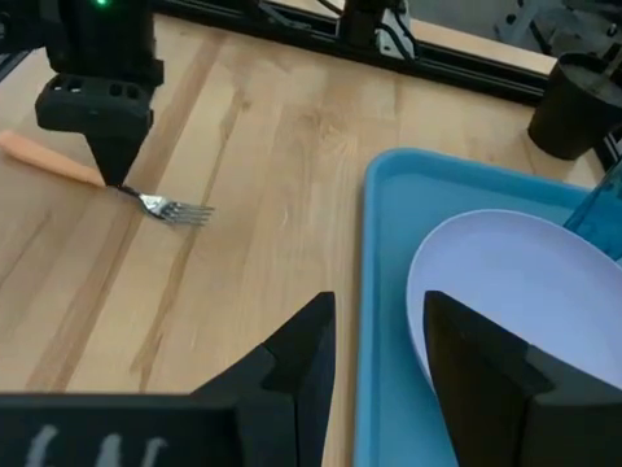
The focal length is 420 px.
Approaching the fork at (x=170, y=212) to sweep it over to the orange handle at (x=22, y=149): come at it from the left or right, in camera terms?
right
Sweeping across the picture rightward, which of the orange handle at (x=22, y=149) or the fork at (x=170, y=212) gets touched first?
the orange handle
